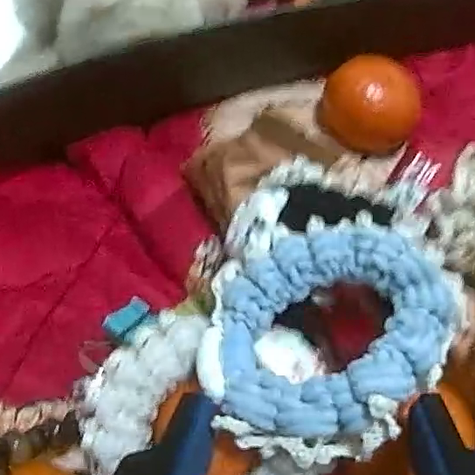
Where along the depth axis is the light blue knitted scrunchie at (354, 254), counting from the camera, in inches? 5.3
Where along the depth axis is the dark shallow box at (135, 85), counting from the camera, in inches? 6.8
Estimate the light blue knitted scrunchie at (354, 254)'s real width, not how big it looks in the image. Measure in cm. 5.8
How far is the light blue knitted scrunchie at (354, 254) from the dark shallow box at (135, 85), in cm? 10.0
